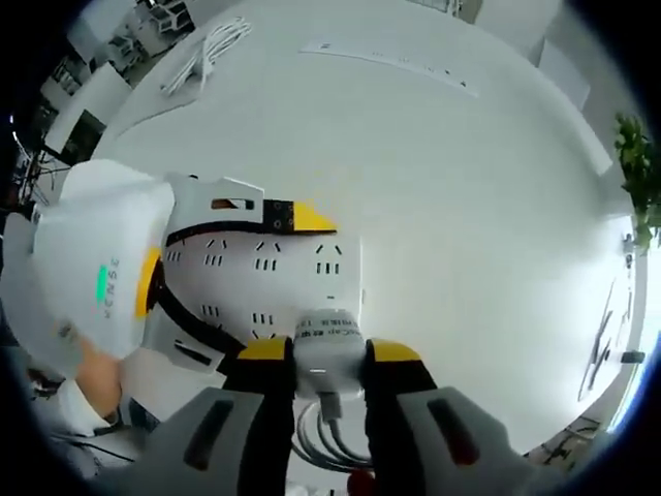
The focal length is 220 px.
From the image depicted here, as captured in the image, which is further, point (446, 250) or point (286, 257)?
point (446, 250)

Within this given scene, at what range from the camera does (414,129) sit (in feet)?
0.663

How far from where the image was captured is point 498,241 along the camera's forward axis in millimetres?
181

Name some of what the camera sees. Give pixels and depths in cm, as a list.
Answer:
- white labelled charger block (328, 346): 8.8 cm

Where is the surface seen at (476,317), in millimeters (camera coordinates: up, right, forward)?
(-69, 142, 168)

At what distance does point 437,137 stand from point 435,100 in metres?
0.071

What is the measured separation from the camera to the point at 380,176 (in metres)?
0.192

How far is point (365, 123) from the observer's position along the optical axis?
7.99 inches

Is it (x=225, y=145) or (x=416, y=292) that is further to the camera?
(x=225, y=145)

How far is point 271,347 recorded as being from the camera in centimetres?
8.8

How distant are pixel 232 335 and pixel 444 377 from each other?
0.192m

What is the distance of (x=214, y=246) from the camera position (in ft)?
0.500

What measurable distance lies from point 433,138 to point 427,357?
0.223 metres

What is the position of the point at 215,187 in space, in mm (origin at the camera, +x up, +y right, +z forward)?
(34, -66, 110)

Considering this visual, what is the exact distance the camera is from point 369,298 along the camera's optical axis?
174mm

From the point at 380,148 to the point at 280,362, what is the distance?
20.0 cm

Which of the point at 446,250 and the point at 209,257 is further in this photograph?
the point at 446,250

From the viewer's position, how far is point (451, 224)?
18.4 centimetres
